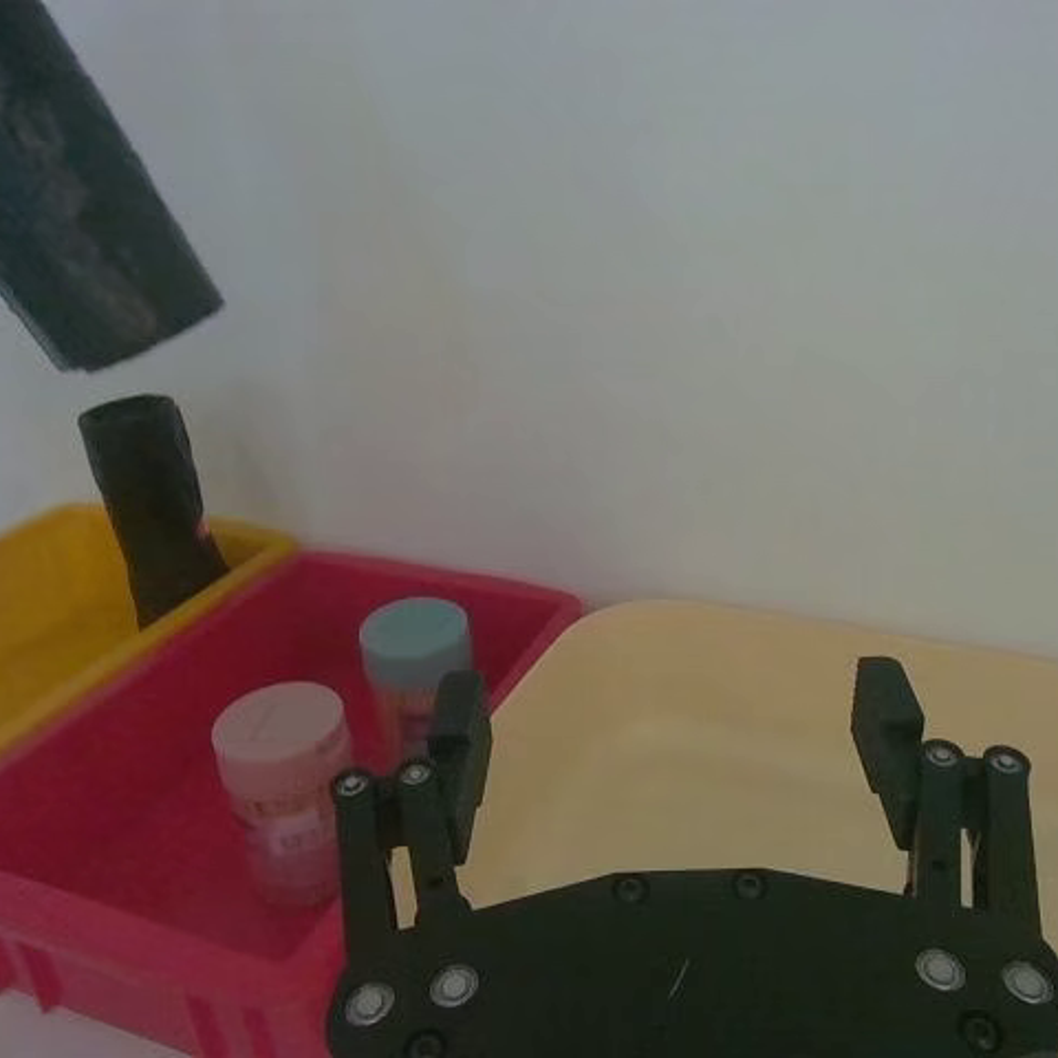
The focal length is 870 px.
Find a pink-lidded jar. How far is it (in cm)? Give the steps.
Location: (283, 739)
Opposite edges: (268, 685), (319, 902)
Size in the image = √((319 - 268)² + (902 - 685)²) = 223 px
Actual size ≈ 9.1 cm
Distance = focal length · actual size / size in the image = 870 · 9.1 / 223 = 35.5 cm
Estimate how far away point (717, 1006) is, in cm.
10.1
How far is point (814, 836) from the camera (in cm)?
38.5
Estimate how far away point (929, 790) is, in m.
0.144
